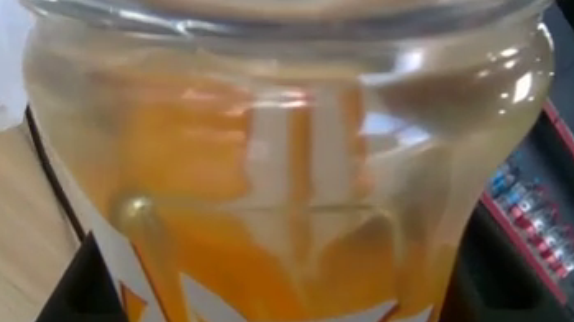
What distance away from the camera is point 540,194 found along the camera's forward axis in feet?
7.313

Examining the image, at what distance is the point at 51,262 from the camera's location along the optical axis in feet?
0.946

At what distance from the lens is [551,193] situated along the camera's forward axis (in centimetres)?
226.1

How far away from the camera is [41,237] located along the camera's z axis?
29.1 cm

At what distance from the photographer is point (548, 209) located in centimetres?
226.0

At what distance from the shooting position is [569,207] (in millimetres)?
2324
